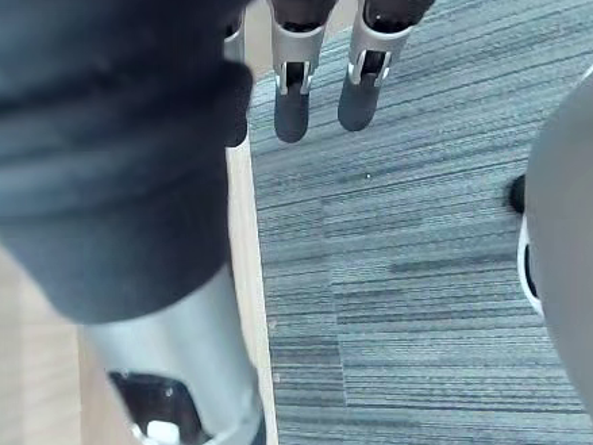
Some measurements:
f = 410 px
The z-distance from the camera to the carpet at pixel (419, 244) is 59.6 centimetres.
The camera sees the point at (331, 180) at a depth of 64.6 centimetres.
From the viewpoint of this photo, the point at (19, 203) is 4.1 centimetres away.
